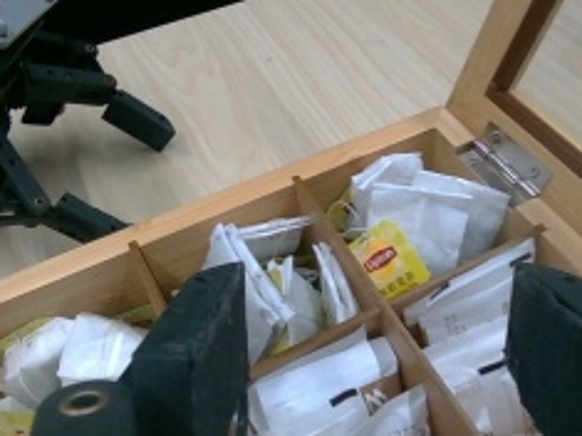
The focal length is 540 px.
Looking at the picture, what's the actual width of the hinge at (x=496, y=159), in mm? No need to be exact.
20 mm
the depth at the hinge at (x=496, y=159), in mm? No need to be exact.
225 mm
